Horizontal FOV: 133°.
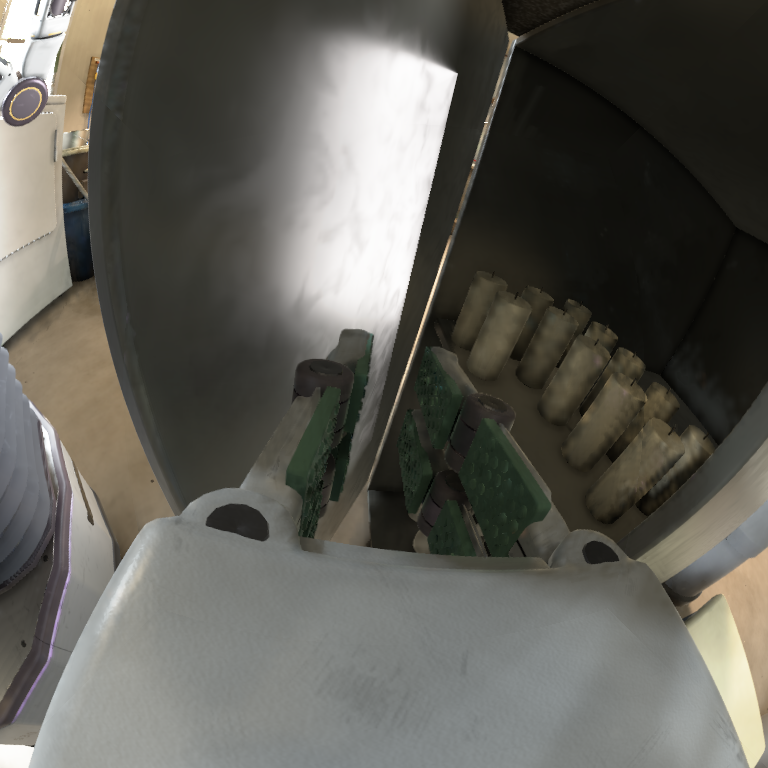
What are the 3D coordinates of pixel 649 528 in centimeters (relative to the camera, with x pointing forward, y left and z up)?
(10.2, -11.5, -6.3)

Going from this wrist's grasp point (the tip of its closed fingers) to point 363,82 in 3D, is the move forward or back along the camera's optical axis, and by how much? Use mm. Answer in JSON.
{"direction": "back", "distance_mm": 36}

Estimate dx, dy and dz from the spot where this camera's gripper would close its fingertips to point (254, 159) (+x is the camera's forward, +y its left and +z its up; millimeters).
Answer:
(-54, 38, 75)

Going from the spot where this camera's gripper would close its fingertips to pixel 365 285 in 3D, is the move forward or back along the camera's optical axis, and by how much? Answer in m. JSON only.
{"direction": "forward", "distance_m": 0.073}

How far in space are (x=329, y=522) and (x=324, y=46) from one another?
1.662 feet

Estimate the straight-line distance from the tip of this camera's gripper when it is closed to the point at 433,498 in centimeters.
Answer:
4.0

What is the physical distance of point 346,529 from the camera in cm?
62.1

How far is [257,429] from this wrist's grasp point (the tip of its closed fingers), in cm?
6.7

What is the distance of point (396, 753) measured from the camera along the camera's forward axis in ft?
0.048

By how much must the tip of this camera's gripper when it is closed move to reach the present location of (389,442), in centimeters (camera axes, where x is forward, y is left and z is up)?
(47.2, -0.9, -9.6)

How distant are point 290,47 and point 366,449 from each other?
0.467 metres

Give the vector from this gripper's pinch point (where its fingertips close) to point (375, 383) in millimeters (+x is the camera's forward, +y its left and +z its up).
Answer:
(220, 10, 12)

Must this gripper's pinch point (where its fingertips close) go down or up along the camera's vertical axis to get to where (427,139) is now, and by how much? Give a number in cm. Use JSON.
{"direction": "up", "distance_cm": 17.2}

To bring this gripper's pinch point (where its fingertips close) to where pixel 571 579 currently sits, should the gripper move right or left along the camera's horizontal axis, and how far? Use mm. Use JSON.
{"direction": "right", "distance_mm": 25}

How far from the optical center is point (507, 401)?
1.062ft

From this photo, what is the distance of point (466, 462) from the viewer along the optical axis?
8.9 centimetres

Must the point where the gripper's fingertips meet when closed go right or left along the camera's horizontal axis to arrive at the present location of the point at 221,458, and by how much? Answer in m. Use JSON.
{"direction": "left", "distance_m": 0.071}

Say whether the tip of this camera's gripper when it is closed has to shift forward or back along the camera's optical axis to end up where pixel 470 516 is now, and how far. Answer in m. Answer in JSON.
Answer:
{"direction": "back", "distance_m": 0.031}

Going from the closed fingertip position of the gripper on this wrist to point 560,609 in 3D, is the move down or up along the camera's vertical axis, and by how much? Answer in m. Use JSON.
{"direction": "down", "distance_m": 0.017}

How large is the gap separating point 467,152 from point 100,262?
344 millimetres
